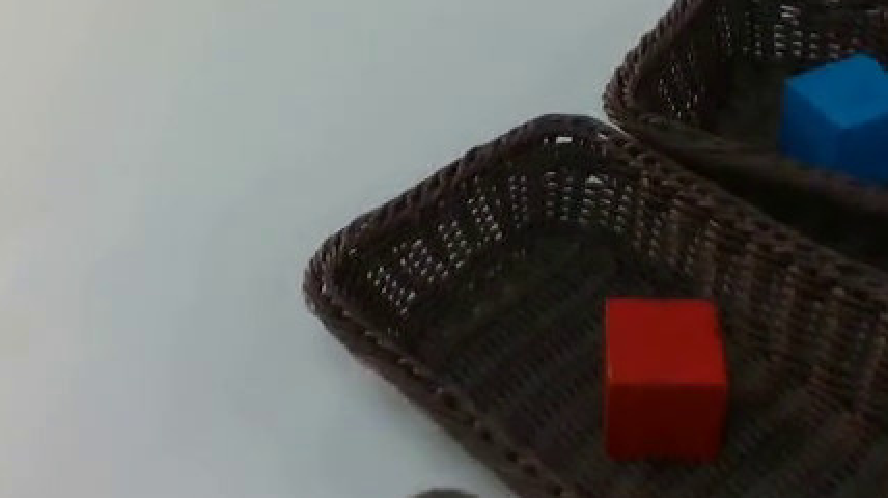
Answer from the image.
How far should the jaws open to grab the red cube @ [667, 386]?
About 5.0 centimetres, judging by the image.
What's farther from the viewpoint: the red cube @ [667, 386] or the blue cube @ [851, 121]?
The blue cube is farther.
